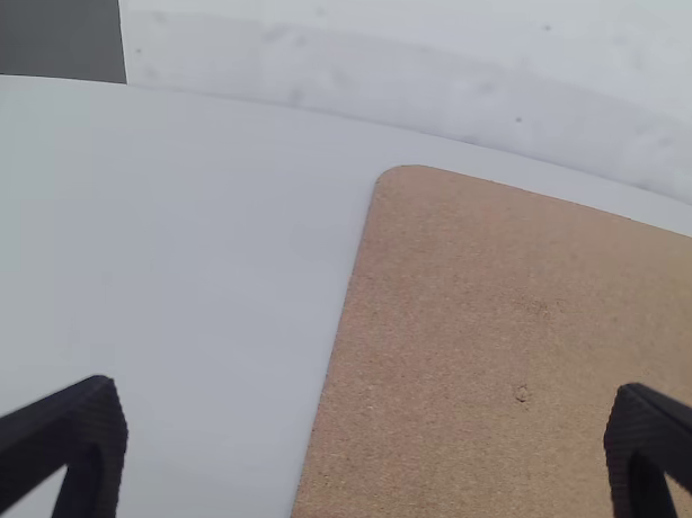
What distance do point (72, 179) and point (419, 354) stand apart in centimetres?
30.3

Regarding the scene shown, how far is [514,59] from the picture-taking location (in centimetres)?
66.2

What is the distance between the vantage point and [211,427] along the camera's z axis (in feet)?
1.11

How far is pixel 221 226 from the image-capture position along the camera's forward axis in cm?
43.4

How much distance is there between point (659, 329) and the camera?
16.17 inches

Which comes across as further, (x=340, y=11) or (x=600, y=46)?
(x=340, y=11)

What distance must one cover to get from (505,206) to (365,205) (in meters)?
0.11

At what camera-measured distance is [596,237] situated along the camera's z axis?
464 mm

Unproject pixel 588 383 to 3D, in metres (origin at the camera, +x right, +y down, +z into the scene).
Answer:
(0.160, 0.082, 0.377)

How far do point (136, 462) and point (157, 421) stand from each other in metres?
0.03

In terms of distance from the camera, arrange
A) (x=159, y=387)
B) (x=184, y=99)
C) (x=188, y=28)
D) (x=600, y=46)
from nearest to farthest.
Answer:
1. (x=159, y=387)
2. (x=184, y=99)
3. (x=600, y=46)
4. (x=188, y=28)

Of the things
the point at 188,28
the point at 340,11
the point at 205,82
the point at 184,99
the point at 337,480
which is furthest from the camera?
the point at 205,82

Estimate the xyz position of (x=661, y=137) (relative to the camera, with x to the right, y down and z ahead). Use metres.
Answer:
(0.395, -0.155, 0.682)

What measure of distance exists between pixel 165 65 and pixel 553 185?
54.1 centimetres

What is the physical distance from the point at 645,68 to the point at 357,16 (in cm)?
34.2

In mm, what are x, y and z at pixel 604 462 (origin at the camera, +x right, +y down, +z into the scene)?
(160, 127, 340)

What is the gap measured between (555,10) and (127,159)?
0.47 m

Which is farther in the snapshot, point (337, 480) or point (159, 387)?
point (159, 387)

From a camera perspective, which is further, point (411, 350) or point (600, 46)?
point (600, 46)

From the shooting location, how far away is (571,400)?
36.7cm

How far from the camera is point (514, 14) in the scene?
61.5cm

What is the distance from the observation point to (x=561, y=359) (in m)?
0.39

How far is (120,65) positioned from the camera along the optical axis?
0.79m
